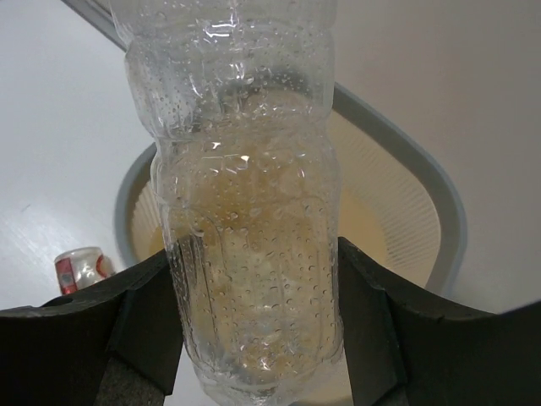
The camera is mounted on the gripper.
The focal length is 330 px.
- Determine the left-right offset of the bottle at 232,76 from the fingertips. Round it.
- left 1 cm
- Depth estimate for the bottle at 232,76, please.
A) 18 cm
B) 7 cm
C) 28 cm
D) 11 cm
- D
